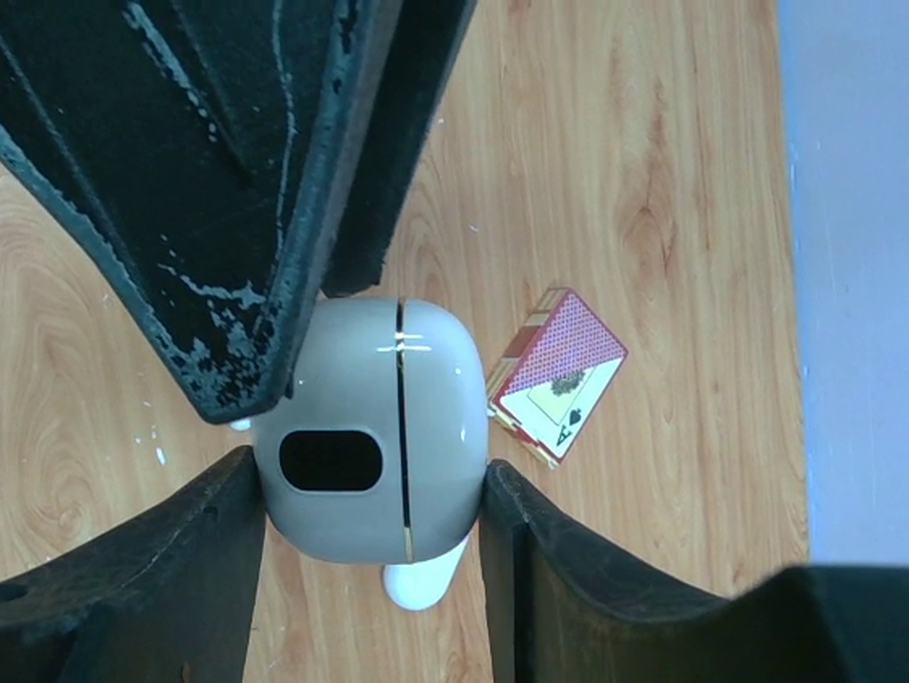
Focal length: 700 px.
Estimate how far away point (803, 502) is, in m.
0.570
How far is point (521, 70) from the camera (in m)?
0.426
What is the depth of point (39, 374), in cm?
31.8
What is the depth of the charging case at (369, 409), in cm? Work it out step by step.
Real size: about 5.0 cm
Endpoints: (364, 561), (374, 298)
Size in pixels = sqrt((374 - 364)^2 + (561 - 298)^2) = 263 px
Distance from the camera = focal length * real size / size in pixels = 700 * 5.0 / 263 = 13.3 cm
